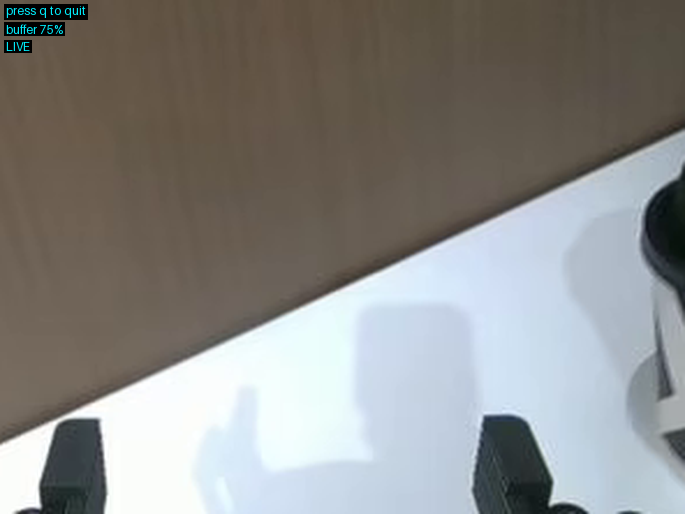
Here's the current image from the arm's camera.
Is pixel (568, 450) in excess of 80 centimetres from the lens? No.
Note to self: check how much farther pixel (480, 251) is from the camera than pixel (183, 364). 6.7 centimetres.
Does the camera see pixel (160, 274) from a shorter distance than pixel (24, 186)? No.
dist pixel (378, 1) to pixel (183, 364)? 18.4 centimetres.
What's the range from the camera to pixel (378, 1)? 40.6 centimetres.
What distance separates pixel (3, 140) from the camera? 32.1 centimetres.
